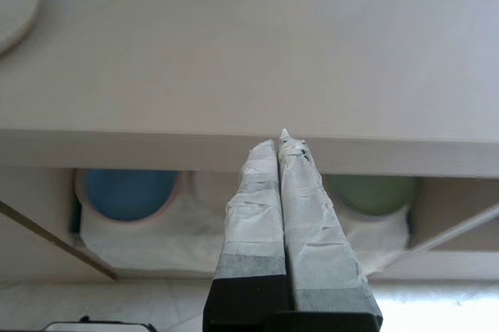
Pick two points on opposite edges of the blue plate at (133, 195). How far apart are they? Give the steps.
Actual size ~ 17.6 cm
Edge pixels: (87, 194), (169, 196)
Apparent size = sqrt((169 - 87)**2 + (196 - 194)**2) = 82 px
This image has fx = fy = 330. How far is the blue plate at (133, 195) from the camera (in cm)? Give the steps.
Depth = focal length * actual size / apparent size = 330 * 17.6 / 82 = 70.8 cm
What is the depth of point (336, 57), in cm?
38.0
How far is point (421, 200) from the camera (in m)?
0.740
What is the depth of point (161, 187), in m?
0.738
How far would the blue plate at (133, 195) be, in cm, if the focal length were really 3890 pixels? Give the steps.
Depth = focal length * actual size / apparent size = 3890 * 17.6 / 82 = 834.9 cm
